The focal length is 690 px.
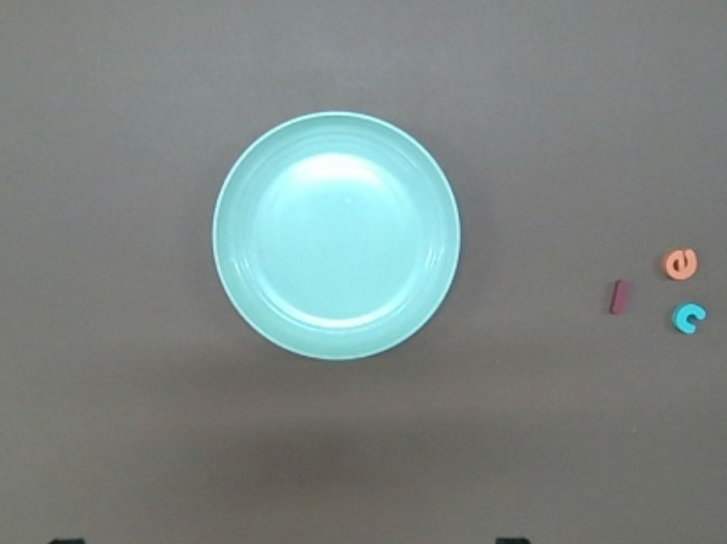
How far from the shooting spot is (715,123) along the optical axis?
57.3cm

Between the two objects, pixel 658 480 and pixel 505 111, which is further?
pixel 658 480

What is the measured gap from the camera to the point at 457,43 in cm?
56.0

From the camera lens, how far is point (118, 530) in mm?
595

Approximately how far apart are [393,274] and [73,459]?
1.058 ft

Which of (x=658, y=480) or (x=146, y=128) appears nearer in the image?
(x=146, y=128)

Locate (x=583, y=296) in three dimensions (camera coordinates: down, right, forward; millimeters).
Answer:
(21, 184, 585)

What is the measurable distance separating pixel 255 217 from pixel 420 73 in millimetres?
177

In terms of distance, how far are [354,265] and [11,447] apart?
1.117 ft

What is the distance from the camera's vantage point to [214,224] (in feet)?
1.78

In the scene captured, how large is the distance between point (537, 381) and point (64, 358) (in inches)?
15.96

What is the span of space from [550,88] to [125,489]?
49.6 cm

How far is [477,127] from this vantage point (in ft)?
1.86

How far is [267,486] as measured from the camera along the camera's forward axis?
594mm

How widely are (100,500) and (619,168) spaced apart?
0.53 m

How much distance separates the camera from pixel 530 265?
0.58 m

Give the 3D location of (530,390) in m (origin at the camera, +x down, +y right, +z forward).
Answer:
(0.102, 0.142, 0.593)

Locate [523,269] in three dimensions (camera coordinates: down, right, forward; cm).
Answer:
(-0.2, 13.3, 58.1)

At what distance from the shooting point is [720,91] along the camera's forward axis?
570 millimetres

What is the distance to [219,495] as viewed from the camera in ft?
1.95
